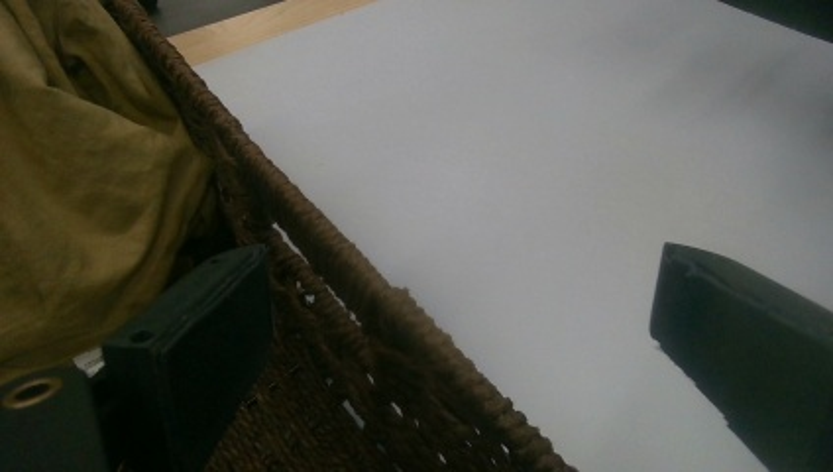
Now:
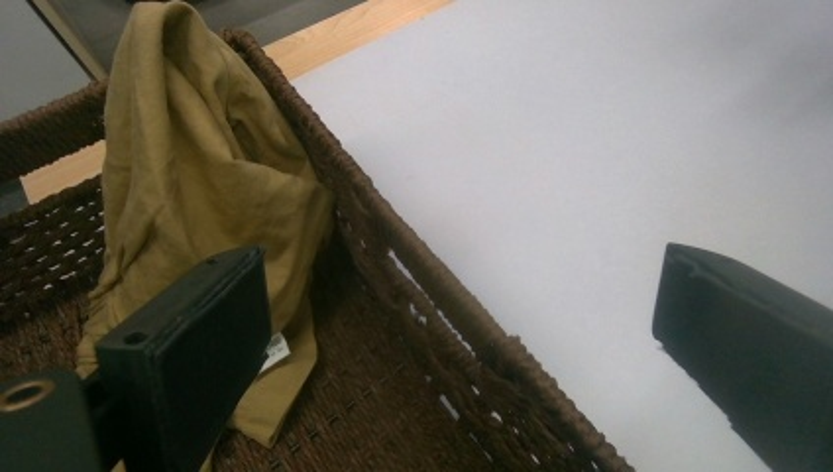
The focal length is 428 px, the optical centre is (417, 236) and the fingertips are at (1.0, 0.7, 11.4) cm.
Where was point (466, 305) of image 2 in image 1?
[356, 269]
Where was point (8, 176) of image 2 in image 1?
out of view
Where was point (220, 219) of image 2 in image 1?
[38, 171]
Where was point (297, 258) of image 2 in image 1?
[157, 231]
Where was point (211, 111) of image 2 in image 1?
[20, 26]
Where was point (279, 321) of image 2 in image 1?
[132, 310]
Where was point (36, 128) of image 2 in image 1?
out of view
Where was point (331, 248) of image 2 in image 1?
[215, 232]
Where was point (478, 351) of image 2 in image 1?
[366, 320]
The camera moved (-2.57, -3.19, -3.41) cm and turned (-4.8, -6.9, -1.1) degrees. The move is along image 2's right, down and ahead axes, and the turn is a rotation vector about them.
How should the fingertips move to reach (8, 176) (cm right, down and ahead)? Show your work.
Match in image 1: out of view, so can't triangulate
Depth ≈ 22.2 cm
Right of the camera ≈ -21.4 cm
Down from the camera ≈ -3.2 cm
Offset = (right, down, depth) - fingertips = (-21.4, -3.2, 22.2) - (1.0, 0.7, 11.4) = (-22.4, -3.9, 10.8) cm
Would the fingertips close on that exact spot? no
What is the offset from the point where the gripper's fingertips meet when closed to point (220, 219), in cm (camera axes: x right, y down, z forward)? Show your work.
Match in image 1: (38, 171)
Lens distortion: small
Without the rotation = (38, 171) rotated by (4.8, 6.9, 1.1) degrees = (118, 135)
Parallax in x = 118 - 220 = -102 px
Pixels from centre = 118 - 417 = -299 px
Depth = (focal length × move right - pixels from centre × move ahead) / parallax = (428 × (-2.57) - (-299) × (-3.41)) / (-102) = (-1099.96 - 1019.59) / (-102) = -2119.55 / (-102) = 20.8 cm
Right of the camera = (x - centre x) × depth / focal length = (220 - 417) × 20.8 / 428 = -9.6 cm
Down from the camera = (y - centre y) × depth / focal length = (219 - 236) × 20.8 / 428 = -0.8 cm
Offset = (right, down, depth) - fingertips = (-9.6, -0.8, 20.8) - (1.0, 0.7, 11.4) = (-10.6, -1.5, 9.4) cm
Would the fingertips close on that exact spot? no
